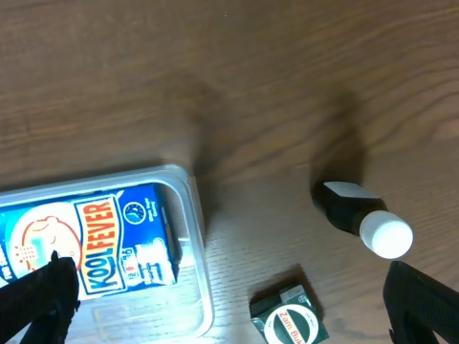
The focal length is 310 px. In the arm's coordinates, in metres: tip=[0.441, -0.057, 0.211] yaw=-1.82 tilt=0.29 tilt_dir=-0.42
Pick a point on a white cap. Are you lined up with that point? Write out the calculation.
White cap: pixel (384, 232)
Going straight down, the gripper lands at: (220, 174)
Gap right in the picture ≈ 0.111 m
Gap up in the picture ≈ -0.023 m
Picture right, in the arm's axes = (cos(yaw), sin(yaw)) = (cos(-1.82), sin(-1.82)) = (-0.247, -0.969)
Picture up, in the arm's axes = (-sin(yaw), cos(yaw)) = (0.969, -0.247)
Move = gap right × picture right + gap up × picture up = 0.111 × (-0.247, -0.969) + (-0.023) × (0.969, -0.247) = (-0.050, -0.102) m
New position = tip + move = (0.441, -0.057) + (-0.050, -0.102) = (0.391, -0.159) m
Distance to move = √((-0.050)² + (-0.102)²) = 0.114 m
Lined up (within 0.02 m)? 0.114 ≥ 0.02, so no
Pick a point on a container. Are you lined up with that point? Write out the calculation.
Container: pixel (162, 314)
Going straight down, the gripper lands at: (220, 174)
Gap right in the picture ≈ -0.064 m
Gap up in the picture ≈ -0.159 m
Picture right, in the arm's axes = (cos(yaw), sin(yaw)) = (cos(-1.82), sin(-1.82)) = (-0.247, -0.969)
Picture up, in the arm's axes = (-sin(yaw), cos(yaw)) = (0.969, -0.247)
Move = gap right × picture right + gap up × picture up = -0.064 × (-0.247, -0.969) + (-0.159) × (0.969, -0.247) = (-0.138, 0.101) m
New position = tip + move = (0.441, -0.057) + (-0.138, 0.101) = (0.303, 0.044) m
Distance to move = √((-0.138)² + 0.101²) = 0.171 m
Lined up (within 0.02 m)? 0.171 ≥ 0.02, so no
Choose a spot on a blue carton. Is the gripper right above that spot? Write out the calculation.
Blue carton: pixel (102, 227)
Going straight down, the gripper lands at: (220, 174)
Gap right in the picture ≈ -0.110 m
Gap up in the picture ≈ -0.047 m
Picture right, in the arm's axes = (cos(yaw), sin(yaw)) = (cos(-1.82), sin(-1.82)) = (-0.247, -0.969)
Picture up, in the arm's axes = (-sin(yaw), cos(yaw)) = (0.969, -0.247)
Move = gap right × picture right + gap up × picture up = -0.110 × (-0.247, -0.969) + (-0.047) × (0.969, -0.247) = (-0.018, 0.118) m
New position = tip + move = (0.441, -0.057) + (-0.018, 0.118) = (0.423, 0.061) m
Distance to move = √((-0.018)² + 0.118²) = 0.119 m
Lined up (within 0.02 m)? 0.119 ≥ 0.02, so no
